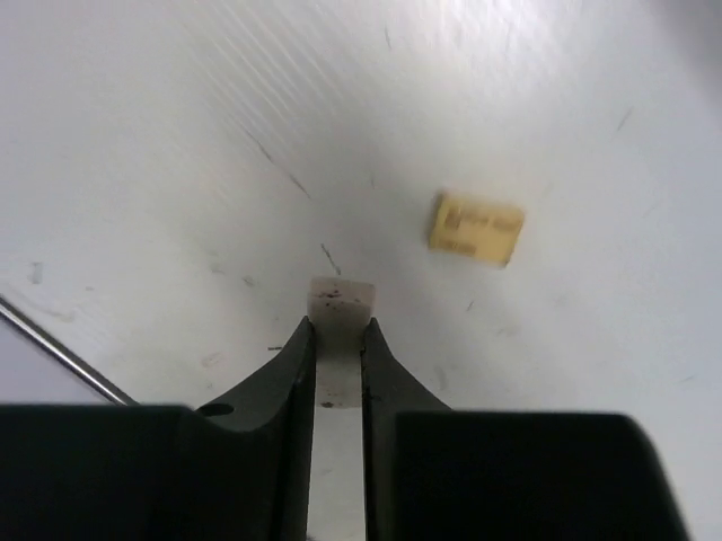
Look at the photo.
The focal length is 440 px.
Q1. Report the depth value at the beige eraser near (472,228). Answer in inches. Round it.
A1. Maybe 7 inches.

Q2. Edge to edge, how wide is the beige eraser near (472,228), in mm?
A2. Close to 23 millimetres.

